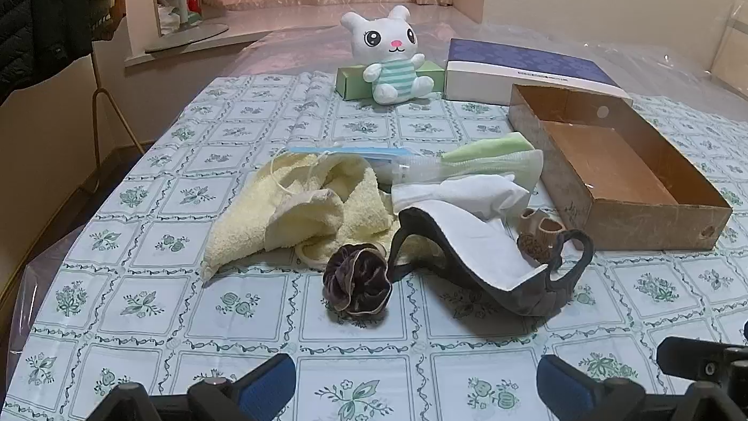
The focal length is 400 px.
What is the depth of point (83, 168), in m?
1.190
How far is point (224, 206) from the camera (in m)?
0.418
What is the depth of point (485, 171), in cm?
37.8
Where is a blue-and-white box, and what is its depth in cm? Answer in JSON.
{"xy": [519, 70], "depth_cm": 67.5}
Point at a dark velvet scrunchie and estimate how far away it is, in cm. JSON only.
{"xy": [357, 280], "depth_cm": 30.4}
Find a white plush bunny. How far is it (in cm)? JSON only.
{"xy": [388, 56], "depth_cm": 60.1}
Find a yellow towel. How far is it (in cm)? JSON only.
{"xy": [300, 212], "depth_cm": 32.8}
